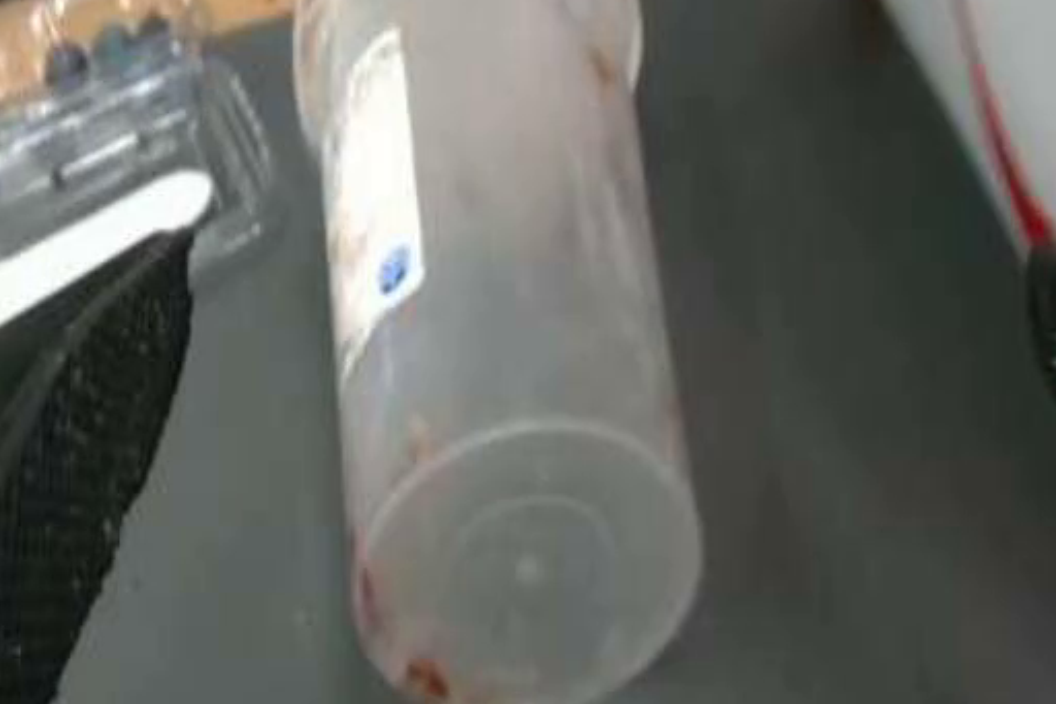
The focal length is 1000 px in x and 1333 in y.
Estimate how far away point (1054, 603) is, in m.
0.164
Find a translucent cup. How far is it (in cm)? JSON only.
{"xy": [526, 535], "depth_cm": 16.1}
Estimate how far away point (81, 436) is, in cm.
9.5
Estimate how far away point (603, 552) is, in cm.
16.5
